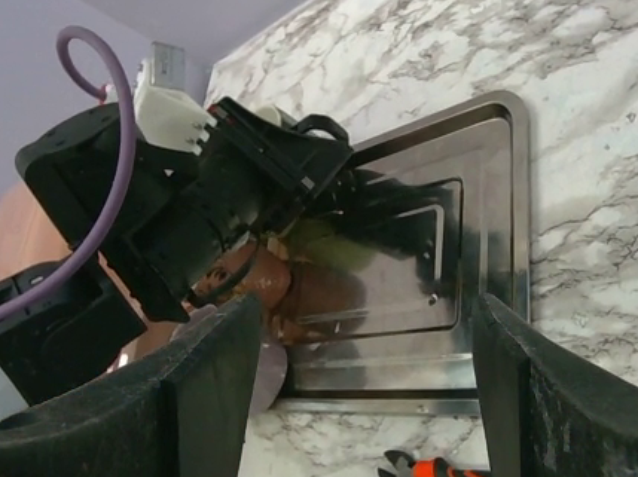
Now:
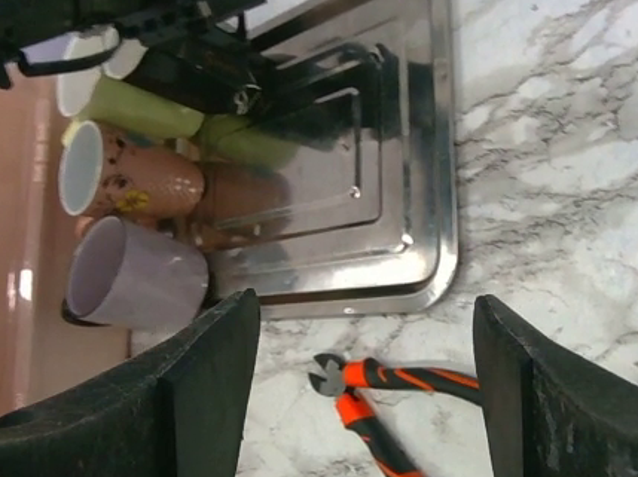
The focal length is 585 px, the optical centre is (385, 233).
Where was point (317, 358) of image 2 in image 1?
[387, 454]
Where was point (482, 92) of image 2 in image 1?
[557, 218]
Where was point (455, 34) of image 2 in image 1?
[534, 165]
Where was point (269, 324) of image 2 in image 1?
[342, 418]
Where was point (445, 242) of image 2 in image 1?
hidden
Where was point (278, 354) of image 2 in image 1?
[349, 447]
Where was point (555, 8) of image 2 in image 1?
[626, 148]
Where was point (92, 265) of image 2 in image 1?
hidden
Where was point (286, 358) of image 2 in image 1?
[356, 452]
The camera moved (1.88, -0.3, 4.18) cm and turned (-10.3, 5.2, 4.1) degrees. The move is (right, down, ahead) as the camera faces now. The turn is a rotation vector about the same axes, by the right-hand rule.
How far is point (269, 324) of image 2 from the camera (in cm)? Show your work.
In image 1: (342, 418)
Lens distortion: small
Without the rotation = (342, 418) rotated by (10.3, -5.2, -4.1) degrees = (300, 313)
Parallax in x = 300 - 269 = 31 px
Pixels from centre = 300 - 385 = -85 px
Depth = (focal length * move right - pixels from centre * move ahead) / parallax = (585 * 1.88 - (-85) * 4.18) / 31 = (1099.8 - (-355.3)) / 31 = 1455.1 / 31 = 46.9 cm
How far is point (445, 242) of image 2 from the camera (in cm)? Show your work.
In image 1: hidden, so can't triangulate
Estimated depth ≈ 36.9 cm
